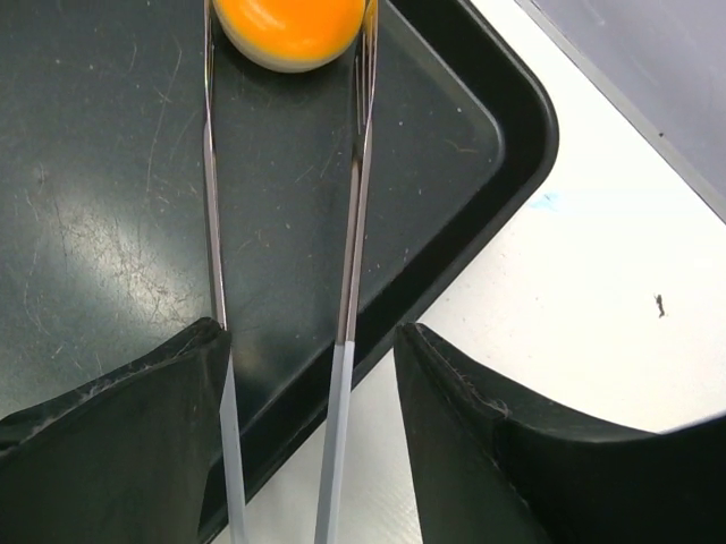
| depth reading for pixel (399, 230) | 0.23 metres. |
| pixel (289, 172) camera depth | 0.22 metres. |
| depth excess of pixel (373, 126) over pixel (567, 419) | 0.16 metres. |
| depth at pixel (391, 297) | 0.22 metres. |
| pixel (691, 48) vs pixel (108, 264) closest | Pixel (108, 264). |
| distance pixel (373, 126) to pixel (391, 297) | 0.08 metres. |
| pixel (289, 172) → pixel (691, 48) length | 0.23 metres. |
